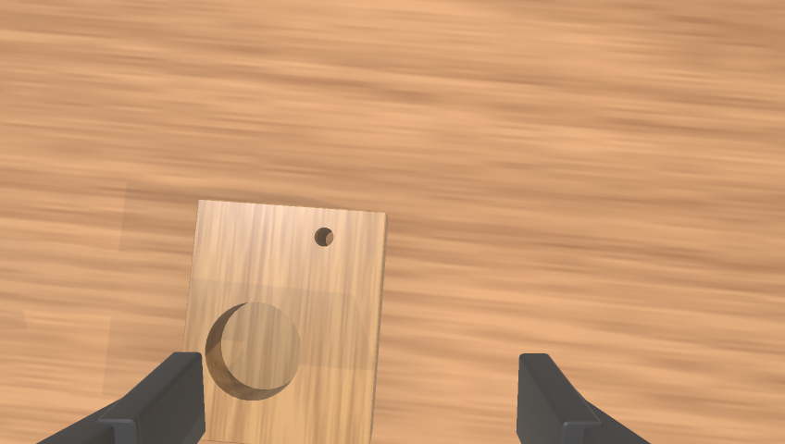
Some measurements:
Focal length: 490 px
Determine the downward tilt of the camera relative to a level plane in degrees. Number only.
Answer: 85
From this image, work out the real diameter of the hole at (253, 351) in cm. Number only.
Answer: 3.7
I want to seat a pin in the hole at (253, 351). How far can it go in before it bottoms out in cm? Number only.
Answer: 1.7
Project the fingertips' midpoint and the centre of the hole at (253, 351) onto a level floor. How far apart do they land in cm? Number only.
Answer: 4.5
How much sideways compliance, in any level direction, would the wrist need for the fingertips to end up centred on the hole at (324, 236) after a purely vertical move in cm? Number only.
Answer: 5.3
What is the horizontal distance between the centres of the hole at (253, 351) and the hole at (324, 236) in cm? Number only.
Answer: 5.1
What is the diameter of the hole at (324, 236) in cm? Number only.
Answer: 0.8
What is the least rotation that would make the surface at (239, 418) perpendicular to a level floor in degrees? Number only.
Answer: 90
